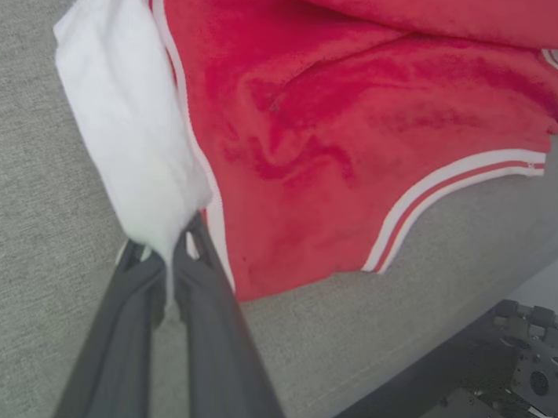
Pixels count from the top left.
Q1. How far is pixel (2, 58) from where the picture was taken in cm? Round it.
A1. 16 cm

Q2. If I'm looking through this camera, how far away is pixel (25, 172) in cm? Round it.
A2. 15 cm

Q3. Hey, which is nearer the camera, pixel (257, 70) or pixel (545, 312)?
A3. pixel (257, 70)

Q4. Of pixel (35, 104) and pixel (456, 64), which sits deeper in the scene?
A4. pixel (456, 64)

Q5. Work out how far pixel (35, 104) is from pixel (545, 312). Measure in cm. Round it.
A5. 57 cm

Q6. Using depth, how far is pixel (257, 70) from pixel (2, 58) in cm? Round it.
A6. 13 cm

Q7. Quick one: depth of pixel (392, 165) in cm? Round it.
A7. 22 cm

